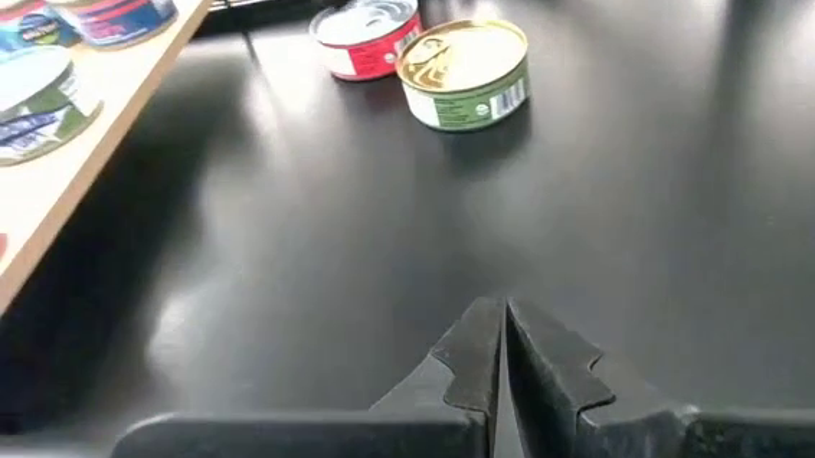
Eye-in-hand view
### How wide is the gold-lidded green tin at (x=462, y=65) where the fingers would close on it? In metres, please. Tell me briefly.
roughly 0.079 m

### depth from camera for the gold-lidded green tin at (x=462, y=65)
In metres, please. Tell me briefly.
Roughly 0.294 m.

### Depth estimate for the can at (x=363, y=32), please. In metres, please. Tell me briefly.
Roughly 0.342 m from the viewpoint.

